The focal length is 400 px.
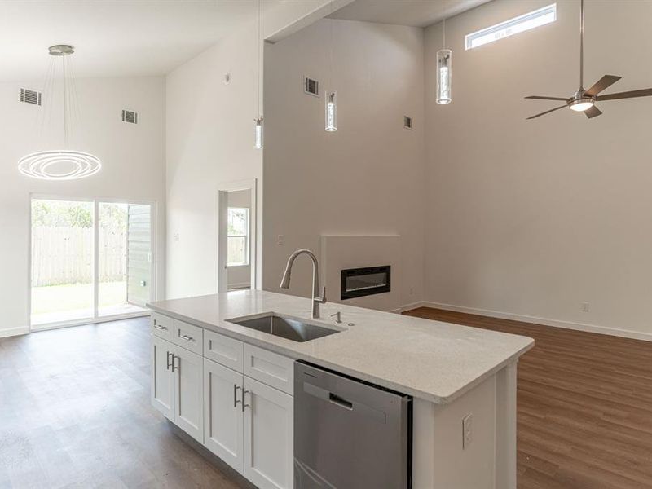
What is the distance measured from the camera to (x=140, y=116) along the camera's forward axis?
22.0 ft

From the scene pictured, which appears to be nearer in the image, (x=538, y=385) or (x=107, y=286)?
(x=538, y=385)

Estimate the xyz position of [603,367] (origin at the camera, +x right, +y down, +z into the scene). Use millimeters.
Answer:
(2891, 1277, 4114)

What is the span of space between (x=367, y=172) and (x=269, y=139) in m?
1.86

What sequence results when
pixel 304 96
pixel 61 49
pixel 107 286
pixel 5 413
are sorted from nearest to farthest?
pixel 5 413
pixel 61 49
pixel 304 96
pixel 107 286

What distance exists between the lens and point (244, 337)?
81.1 inches

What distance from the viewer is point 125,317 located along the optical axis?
21.6 feet

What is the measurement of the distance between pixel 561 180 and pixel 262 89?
4414 millimetres

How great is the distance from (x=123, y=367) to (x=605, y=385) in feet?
15.3

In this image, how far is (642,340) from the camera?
5.14 m

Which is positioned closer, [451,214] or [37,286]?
[37,286]

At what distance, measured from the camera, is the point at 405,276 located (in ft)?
23.3

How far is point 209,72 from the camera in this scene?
19.6 feet

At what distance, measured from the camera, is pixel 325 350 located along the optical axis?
178 centimetres

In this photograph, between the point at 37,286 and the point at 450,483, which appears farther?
the point at 37,286

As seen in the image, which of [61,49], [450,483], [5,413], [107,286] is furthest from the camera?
[107,286]

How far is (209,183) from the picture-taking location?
5.95 m

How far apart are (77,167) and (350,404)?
19.1 ft

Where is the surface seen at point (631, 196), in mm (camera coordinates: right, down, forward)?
(4050, -633, 5229)

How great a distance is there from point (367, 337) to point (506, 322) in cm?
492

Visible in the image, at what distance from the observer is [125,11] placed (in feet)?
12.9

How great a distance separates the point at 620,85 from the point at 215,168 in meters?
5.61

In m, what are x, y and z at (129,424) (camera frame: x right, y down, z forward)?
(-1.43, 1.31, 3.00)
